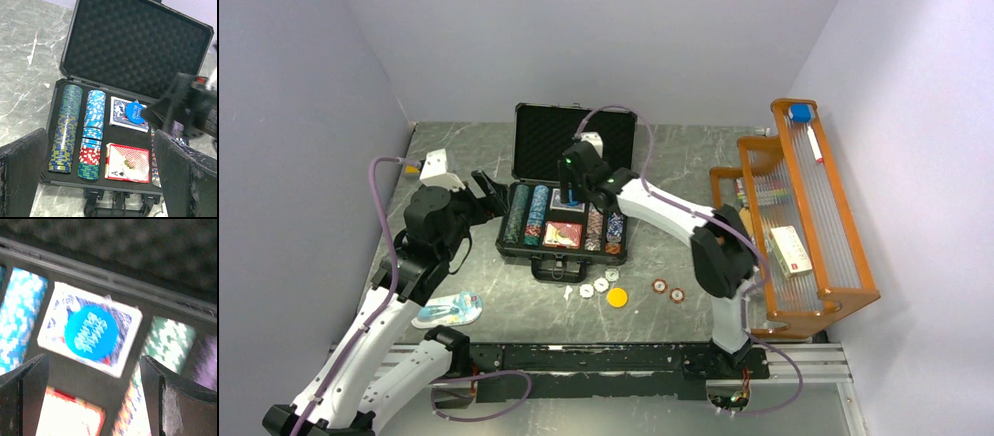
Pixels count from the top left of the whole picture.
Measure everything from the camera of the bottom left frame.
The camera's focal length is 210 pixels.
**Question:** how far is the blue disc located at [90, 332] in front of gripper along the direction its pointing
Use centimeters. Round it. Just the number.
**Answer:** 4

